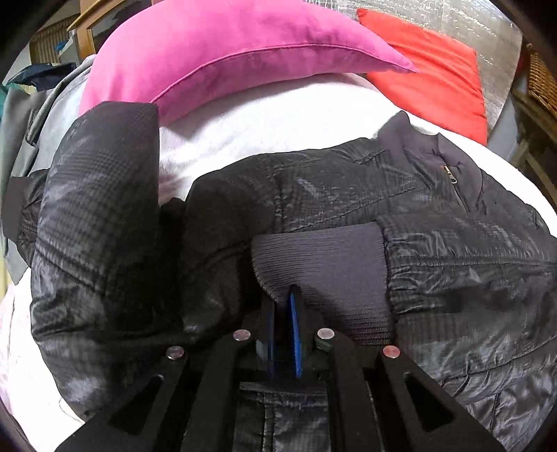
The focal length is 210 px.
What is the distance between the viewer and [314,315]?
0.090m

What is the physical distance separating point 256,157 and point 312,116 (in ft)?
0.325

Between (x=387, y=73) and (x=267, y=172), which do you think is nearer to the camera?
(x=267, y=172)

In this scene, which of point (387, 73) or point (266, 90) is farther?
point (387, 73)

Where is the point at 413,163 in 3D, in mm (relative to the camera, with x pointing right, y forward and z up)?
(136, 174, 76)

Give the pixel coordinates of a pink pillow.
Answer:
[223,51]

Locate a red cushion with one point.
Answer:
[431, 73]

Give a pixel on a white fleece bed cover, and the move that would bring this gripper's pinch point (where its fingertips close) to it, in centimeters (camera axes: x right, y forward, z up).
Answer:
(265, 121), offset (-1.4, 8.7, 16.9)

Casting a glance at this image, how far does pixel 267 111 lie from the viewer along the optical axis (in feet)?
0.703

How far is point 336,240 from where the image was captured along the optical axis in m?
0.126

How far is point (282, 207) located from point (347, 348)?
0.332 feet

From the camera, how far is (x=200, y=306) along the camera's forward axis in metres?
0.097

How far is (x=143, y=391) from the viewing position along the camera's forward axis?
4.2cm

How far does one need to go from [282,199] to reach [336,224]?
4.1 cm

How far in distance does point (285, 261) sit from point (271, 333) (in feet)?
0.161

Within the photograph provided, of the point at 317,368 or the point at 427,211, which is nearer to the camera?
the point at 317,368

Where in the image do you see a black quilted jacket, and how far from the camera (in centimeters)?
[347, 194], 15.1 centimeters

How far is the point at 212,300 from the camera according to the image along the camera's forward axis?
10.0 cm

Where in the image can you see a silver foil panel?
(452,21)

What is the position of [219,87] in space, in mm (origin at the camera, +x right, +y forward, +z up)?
(-56, 162, 146)

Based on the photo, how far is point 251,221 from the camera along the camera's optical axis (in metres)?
0.135

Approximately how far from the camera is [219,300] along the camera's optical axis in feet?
0.331
